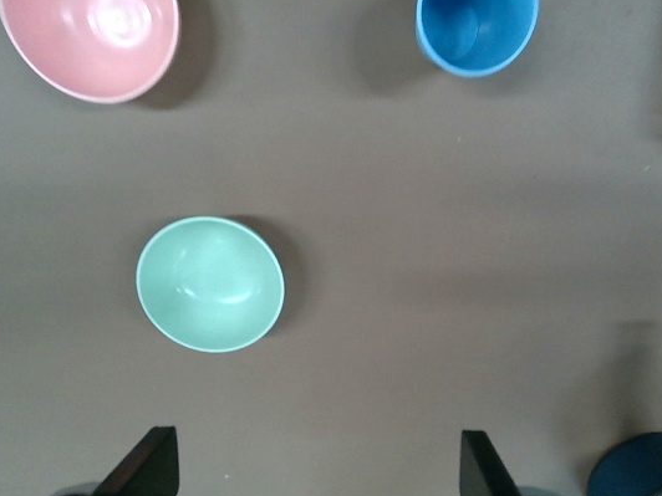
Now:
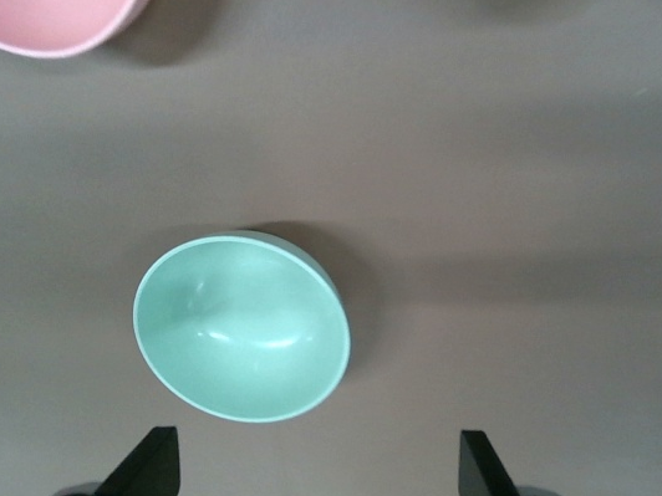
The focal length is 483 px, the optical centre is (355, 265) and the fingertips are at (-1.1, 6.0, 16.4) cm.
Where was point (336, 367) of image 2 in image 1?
[272, 315]
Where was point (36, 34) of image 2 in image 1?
[91, 87]
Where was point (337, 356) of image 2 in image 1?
[274, 307]
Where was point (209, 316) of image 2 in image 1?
[187, 279]
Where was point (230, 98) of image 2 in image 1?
[209, 132]
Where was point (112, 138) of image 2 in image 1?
[124, 155]
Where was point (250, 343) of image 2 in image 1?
[214, 299]
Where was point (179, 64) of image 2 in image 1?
[176, 109]
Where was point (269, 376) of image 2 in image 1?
[225, 321]
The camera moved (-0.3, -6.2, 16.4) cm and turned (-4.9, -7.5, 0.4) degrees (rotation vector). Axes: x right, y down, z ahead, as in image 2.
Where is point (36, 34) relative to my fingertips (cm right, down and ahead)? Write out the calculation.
Match in image 1: (91, 87)
Lens distortion: small
Without the rotation = (91, 87) rotated by (4.9, 7.5, -0.4) degrees = (159, 53)
Parallax in x = 159 - 36 = 123 px
Pixels from centre = 159 - 355 = -196 px
Depth = (focal length * move right - pixels from centre * move ahead) / parallax = (483 * (-0.3) - (-196) * 16.4) / 123 = (-144.9 - (-3214.4)) / 123 = 3069.5 / 123 = 25.0 cm
Right of the camera ≈ -16.7 cm
Down from the camera ≈ -12.1 cm
Offset = (right, down, depth) - fingertips = (-16.7, -12.1, 25.0) - (-1.1, 6.0, 16.4) = (-15.6, -18.1, 8.6) cm
Is that point where the fingertips would close? no
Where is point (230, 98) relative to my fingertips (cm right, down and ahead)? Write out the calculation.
Match in image 1: (209, 132)
Lens distortion: small
Without the rotation = (209, 132) rotated by (4.9, 7.5, -0.4) degrees = (272, 92)
Parallax in x = 272 - 230 = 42 px
Pixels from centre = 272 - 355 = -83 px
Depth = (focal length * move right - pixels from centre * move ahead) / parallax = (483 * (-0.3) - (-83) * 16.4) / 42 = (-144.9 - (-1361.2)) / 42 = 1216.3 / 42 = 29.0 cm
Right of the camera = (x - centre x) * depth / focal length = (230 - 355) * 29.0 / 483 = -7.5 cm
Down from the camera = (y - centre y) * depth / focal length = (98 - 265) * 29.0 / 483 = -10.0 cm
Offset = (right, down, depth) - fingertips = (-7.5, -10.0, 29.0) - (-1.1, 6.0, 16.4) = (-6.4, -16.0, 12.6) cm
Is that point where the fingertips would close? no
